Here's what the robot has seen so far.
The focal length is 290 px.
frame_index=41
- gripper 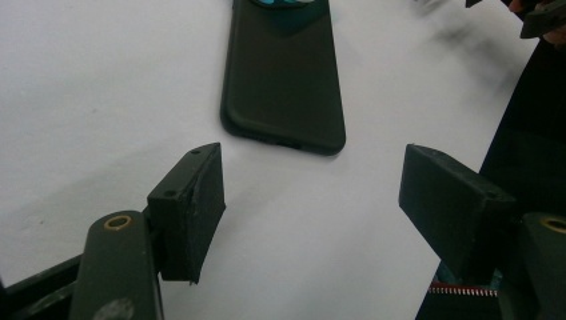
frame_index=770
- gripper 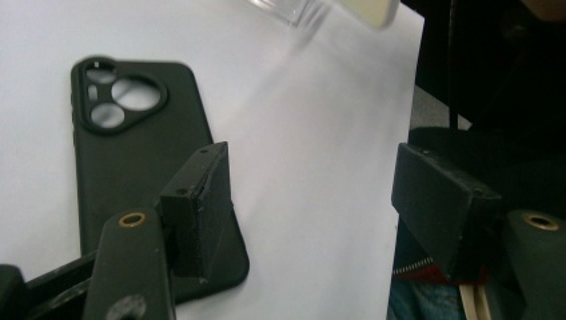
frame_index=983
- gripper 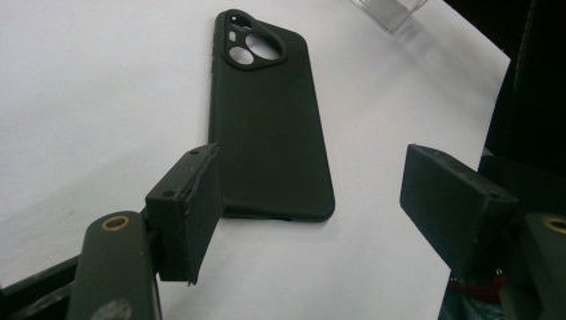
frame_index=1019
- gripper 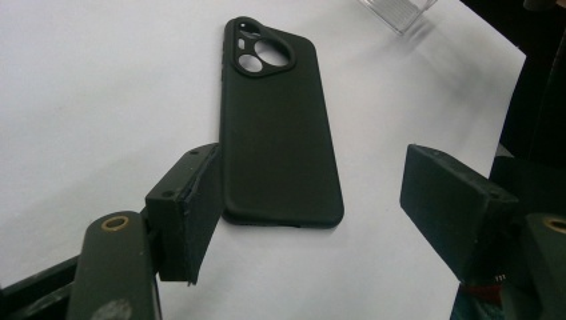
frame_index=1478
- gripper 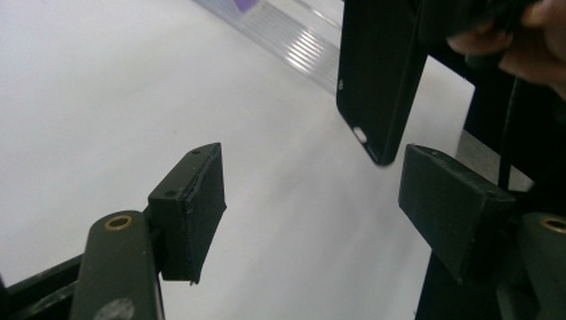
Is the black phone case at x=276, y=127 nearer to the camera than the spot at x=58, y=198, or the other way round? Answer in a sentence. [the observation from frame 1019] The nearer one is the spot at x=58, y=198.
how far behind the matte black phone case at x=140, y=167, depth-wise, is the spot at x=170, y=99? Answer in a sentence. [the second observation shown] The spot at x=170, y=99 is 31 mm farther back.
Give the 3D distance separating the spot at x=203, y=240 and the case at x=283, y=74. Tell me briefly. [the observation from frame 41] Roughly 128 mm.
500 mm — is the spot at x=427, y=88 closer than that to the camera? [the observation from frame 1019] yes
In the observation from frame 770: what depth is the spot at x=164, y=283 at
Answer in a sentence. The spot at x=164, y=283 sits about 50 mm away.
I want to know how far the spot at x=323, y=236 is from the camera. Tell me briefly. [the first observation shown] Close to 156 mm.
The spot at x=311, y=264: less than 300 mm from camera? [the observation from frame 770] yes
